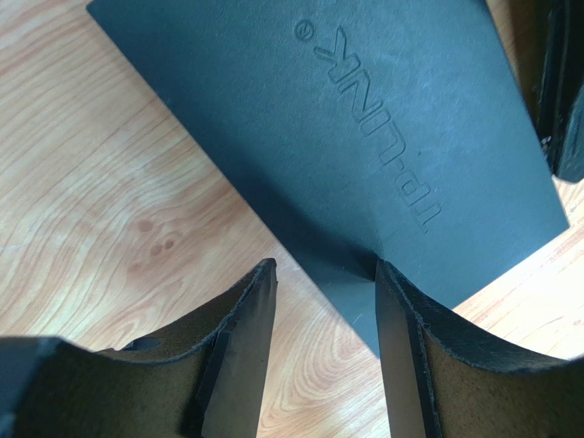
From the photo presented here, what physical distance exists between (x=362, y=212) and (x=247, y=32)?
68 mm

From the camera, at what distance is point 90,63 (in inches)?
5.26

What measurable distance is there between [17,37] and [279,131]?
8.5 centimetres

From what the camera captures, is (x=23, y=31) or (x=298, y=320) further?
(x=298, y=320)

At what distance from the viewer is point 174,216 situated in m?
0.157

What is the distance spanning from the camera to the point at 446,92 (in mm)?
126

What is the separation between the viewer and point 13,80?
0.133 metres

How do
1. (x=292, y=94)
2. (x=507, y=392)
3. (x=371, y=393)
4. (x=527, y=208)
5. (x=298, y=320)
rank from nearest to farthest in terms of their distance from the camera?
(x=507, y=392) < (x=292, y=94) < (x=527, y=208) < (x=298, y=320) < (x=371, y=393)

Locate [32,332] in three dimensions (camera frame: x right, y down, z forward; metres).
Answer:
(-0.104, 0.046, 0.167)

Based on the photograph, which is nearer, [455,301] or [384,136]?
[384,136]

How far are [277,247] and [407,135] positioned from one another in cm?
7.1

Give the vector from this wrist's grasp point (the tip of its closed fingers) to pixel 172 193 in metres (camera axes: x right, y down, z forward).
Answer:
(-0.057, -0.030, 0.005)

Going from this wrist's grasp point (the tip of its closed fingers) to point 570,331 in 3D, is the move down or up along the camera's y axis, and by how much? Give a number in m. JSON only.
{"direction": "down", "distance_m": 0.046}

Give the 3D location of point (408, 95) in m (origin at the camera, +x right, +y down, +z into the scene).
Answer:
(0.038, -0.040, 0.125)

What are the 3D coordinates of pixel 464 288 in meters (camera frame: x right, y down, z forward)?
(0.072, 0.029, 0.158)

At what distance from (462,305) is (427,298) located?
0.355ft

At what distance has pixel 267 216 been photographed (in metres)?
0.136

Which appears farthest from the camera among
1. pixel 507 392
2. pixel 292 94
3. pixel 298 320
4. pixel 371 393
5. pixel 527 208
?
pixel 371 393

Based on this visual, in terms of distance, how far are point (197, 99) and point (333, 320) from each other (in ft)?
0.385

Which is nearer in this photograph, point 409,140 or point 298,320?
point 409,140

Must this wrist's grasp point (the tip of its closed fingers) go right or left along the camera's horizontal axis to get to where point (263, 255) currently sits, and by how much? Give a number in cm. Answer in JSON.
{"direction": "left", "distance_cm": 2.4}

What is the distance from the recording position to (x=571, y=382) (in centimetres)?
3.3

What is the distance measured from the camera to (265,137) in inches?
4.90

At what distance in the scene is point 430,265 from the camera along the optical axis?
15.1 cm

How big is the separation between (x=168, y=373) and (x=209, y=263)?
118mm

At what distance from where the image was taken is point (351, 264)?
146mm

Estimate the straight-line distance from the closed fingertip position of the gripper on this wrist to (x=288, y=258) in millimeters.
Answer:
26
